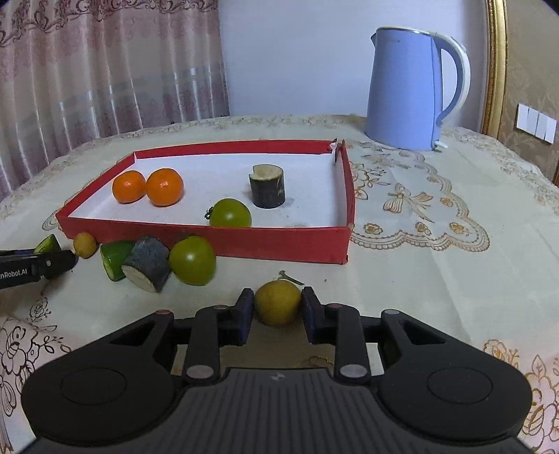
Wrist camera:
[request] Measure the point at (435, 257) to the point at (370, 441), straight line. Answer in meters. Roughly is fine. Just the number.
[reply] 0.20
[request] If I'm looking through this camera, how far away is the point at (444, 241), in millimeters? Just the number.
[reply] 212
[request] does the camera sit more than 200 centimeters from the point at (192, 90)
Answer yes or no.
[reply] no
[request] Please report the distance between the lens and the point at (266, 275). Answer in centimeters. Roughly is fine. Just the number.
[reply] 20
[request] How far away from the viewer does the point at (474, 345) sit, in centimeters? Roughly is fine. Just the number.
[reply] 12
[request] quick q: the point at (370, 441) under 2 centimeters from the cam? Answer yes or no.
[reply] no
